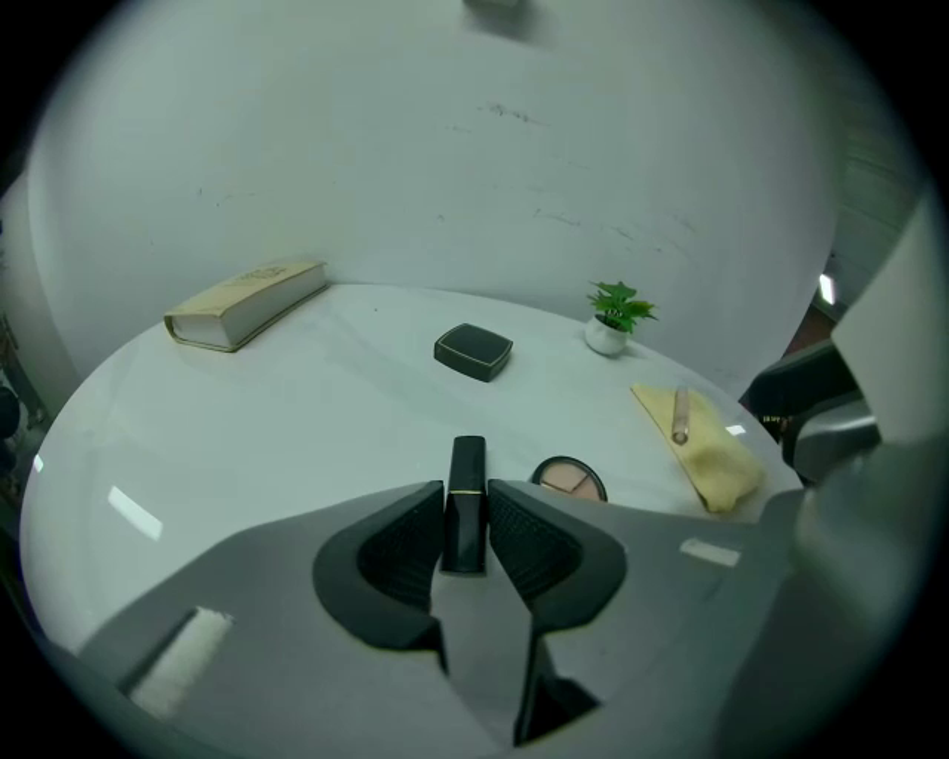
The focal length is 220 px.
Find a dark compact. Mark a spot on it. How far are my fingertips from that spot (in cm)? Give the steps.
Where the fingertips would meet: pixel (484, 478), depth ≈ 11.0 cm
Dark compact: pixel (466, 349), depth ≈ 21.3 cm
Ahead = object depth - fingertip depth = 21.3 - 11.0 = 10.3 cm
Right of the fingertips ≈ -1.0 cm
Down from the fingertips ≈ -7.9 cm
Straight-line distance = sqrt(ahead^2 + right^2 + down^2) = sqrt(10.3^2 + (-1.0)^2 + (-7.9)^2) = 13.0 cm
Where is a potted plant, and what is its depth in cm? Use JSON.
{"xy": [608, 331], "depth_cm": 26.8}
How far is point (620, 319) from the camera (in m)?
0.245
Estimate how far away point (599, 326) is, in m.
0.275
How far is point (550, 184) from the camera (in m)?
0.292
